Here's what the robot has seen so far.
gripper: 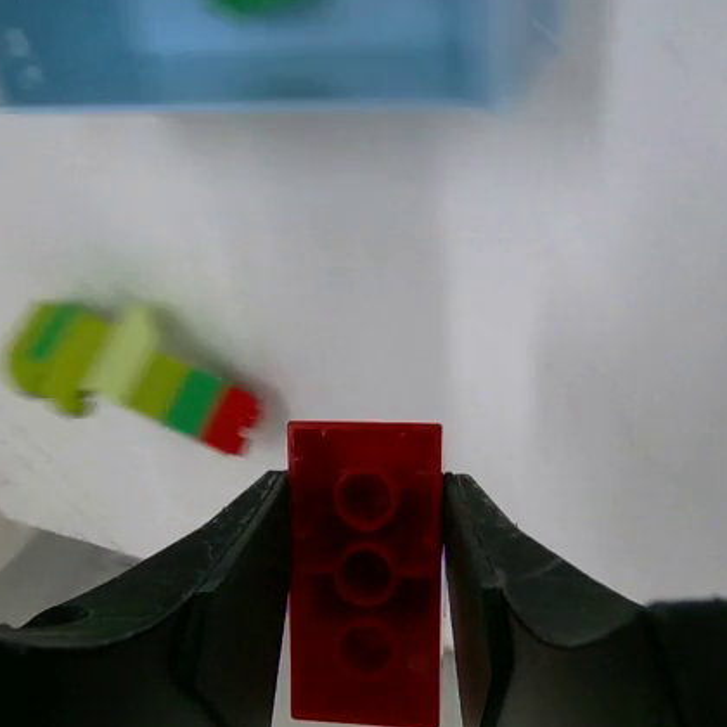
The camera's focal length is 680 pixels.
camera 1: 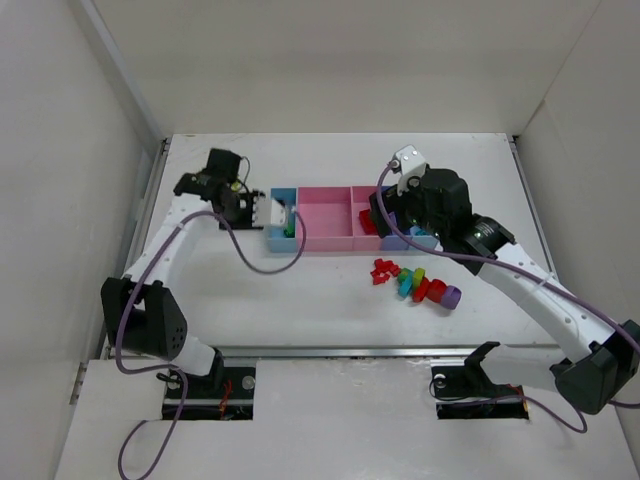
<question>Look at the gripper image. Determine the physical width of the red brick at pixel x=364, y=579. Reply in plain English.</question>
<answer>29 millimetres, roughly.</answer>
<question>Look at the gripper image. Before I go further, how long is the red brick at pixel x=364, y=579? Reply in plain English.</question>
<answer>Around 60 millimetres, longest side.</answer>
